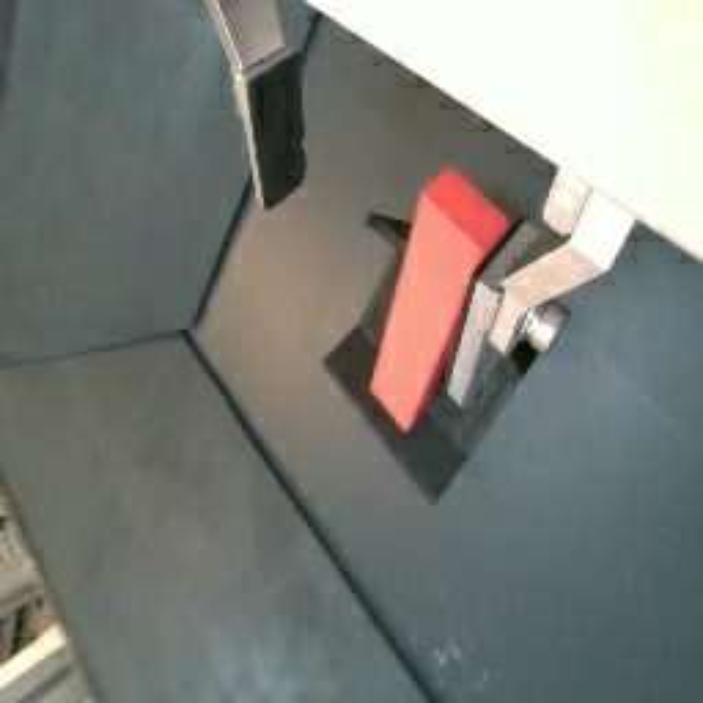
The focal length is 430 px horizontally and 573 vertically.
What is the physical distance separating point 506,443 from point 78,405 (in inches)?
16.56

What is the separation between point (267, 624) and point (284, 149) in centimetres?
33.1

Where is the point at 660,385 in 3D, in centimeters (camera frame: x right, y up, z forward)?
(19.9, -1.6, 26.6)

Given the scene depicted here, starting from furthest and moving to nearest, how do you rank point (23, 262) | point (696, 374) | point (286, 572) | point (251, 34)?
point (23, 262) → point (286, 572) → point (696, 374) → point (251, 34)

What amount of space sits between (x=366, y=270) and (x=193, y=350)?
0.226 metres

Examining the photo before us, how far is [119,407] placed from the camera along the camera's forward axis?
0.446 m

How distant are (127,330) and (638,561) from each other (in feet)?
1.585

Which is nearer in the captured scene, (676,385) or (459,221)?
(459,221)

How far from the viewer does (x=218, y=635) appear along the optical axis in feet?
1.226

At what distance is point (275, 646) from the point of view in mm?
372

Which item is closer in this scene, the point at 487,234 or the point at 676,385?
the point at 487,234

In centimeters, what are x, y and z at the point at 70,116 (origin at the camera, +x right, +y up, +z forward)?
(-23.8, 15.3, 36.9)

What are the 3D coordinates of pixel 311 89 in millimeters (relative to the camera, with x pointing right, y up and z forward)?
(-28, 171, 370)

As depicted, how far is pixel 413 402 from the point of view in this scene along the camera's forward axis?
30.1cm

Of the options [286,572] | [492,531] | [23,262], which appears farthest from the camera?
[23,262]

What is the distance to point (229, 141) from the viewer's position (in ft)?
1.279

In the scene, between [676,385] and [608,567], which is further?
[608,567]

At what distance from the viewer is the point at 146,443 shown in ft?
1.422

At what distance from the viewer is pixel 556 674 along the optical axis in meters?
0.314

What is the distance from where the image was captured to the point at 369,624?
1.244ft

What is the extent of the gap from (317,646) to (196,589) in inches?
4.56

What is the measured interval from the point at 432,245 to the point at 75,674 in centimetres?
44.4

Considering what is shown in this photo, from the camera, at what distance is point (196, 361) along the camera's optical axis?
46.7 centimetres
